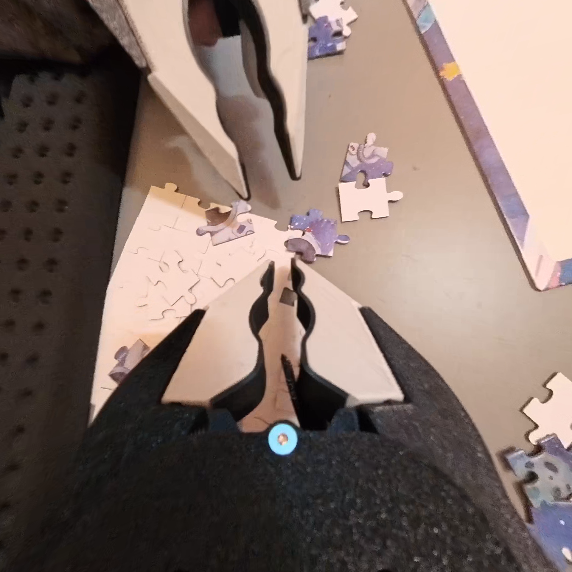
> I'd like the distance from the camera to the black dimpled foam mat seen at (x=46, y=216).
I'd estimate 171mm.
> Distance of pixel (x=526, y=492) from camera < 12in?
Yes
